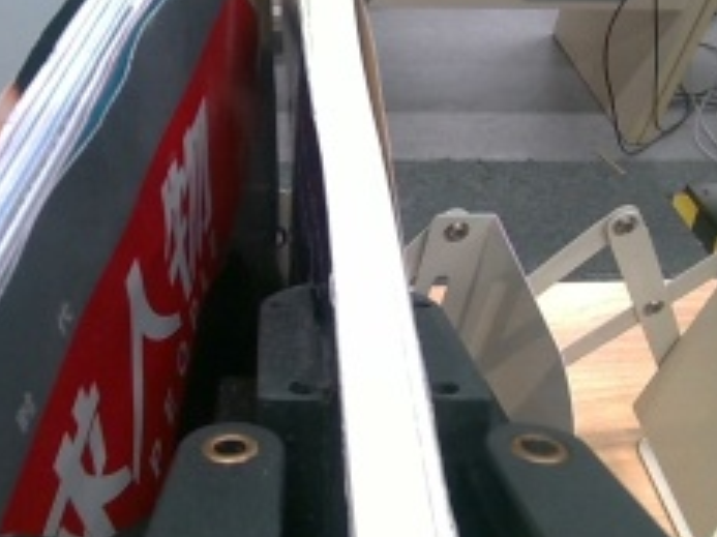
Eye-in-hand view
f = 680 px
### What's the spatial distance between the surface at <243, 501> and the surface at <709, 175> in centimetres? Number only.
185.9

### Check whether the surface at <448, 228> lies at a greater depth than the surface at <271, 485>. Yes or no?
Yes.

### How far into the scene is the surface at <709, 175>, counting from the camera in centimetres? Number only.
170.8

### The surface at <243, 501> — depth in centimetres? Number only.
6.2

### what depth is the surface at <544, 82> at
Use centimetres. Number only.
193.5

